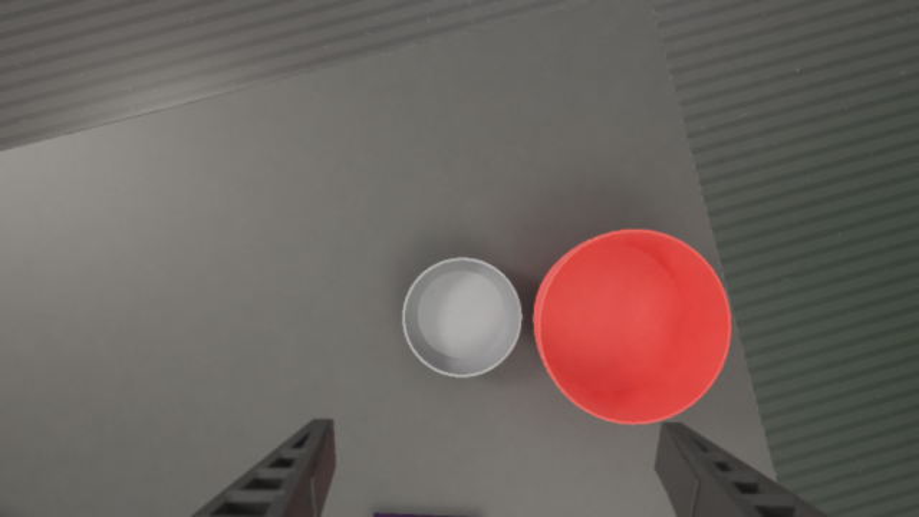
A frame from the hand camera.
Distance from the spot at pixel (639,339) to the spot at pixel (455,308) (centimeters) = 15.9
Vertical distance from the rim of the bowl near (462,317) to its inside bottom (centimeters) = 2.2
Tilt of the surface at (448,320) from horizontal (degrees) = 0
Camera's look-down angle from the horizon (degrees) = 88
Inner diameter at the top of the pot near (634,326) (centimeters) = 14.0
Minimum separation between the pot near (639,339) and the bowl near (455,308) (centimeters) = 1.0
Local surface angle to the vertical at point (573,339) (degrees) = 90
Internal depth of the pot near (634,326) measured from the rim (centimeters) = 6.0
